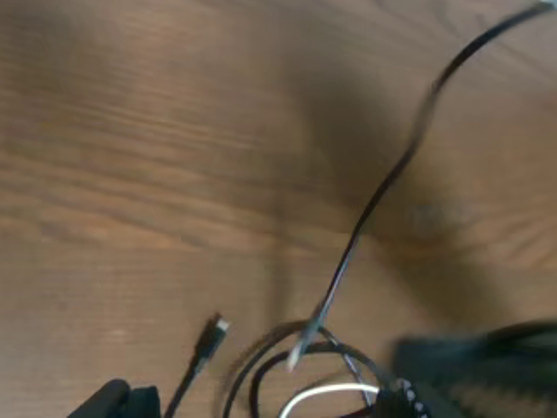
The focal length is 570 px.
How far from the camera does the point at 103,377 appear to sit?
1.071ft

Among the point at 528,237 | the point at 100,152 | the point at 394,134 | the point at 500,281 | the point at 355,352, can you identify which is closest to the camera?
the point at 100,152

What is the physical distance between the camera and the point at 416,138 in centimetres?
53.2

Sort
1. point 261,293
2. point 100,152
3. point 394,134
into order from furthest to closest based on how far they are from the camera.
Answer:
point 394,134
point 261,293
point 100,152

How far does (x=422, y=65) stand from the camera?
560 mm

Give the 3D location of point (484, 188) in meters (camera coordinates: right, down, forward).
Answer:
(0.208, -0.020, 0.573)

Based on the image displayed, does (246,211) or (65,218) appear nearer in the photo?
(65,218)

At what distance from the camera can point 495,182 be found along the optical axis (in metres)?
0.587

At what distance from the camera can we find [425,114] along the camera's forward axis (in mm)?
547

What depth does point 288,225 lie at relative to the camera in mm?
426

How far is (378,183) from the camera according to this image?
490 millimetres

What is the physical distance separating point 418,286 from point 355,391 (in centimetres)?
11.3

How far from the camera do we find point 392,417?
7.8 cm

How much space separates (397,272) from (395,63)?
0.657ft

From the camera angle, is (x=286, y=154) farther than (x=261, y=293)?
Yes

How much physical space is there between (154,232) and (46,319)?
85 millimetres

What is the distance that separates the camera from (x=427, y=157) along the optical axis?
1.751 feet

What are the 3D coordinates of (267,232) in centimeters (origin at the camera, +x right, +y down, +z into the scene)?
(-0.8, 1.7, 41.4)

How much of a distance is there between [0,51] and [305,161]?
0.226 m

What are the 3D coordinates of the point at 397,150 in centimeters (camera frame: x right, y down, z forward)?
(10.7, -5.2, 51.3)

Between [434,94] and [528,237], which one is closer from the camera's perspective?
[434,94]

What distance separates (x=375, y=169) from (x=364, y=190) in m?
0.025

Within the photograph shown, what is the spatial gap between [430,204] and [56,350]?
347 millimetres
